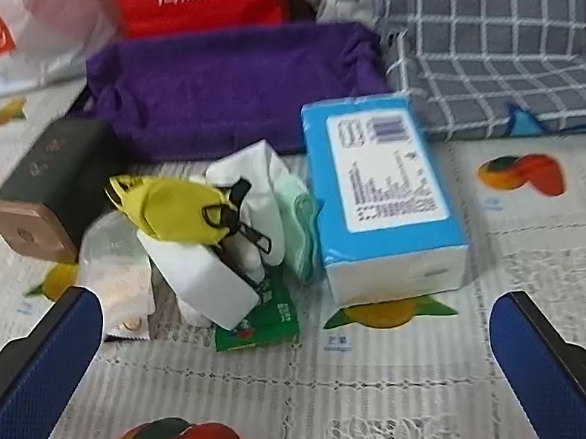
### Tell me how wide the blue tissue pack at pixel (x=392, y=237) is.
Around 8.2 centimeters.

### i need the depth for the green packet at pixel (x=272, y=321)
Around 28.5 centimeters.

